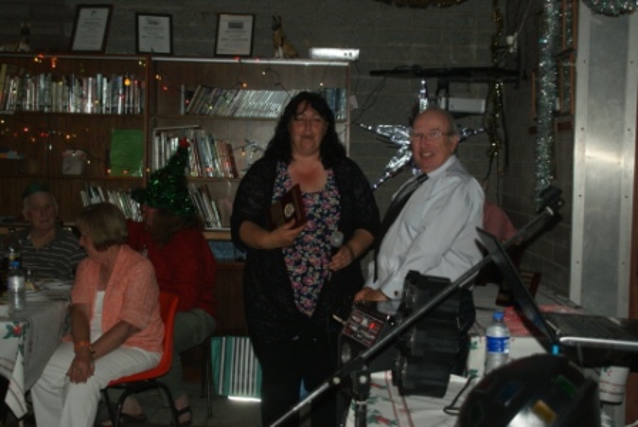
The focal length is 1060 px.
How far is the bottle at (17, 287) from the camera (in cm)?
415.7
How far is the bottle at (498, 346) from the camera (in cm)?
308.7
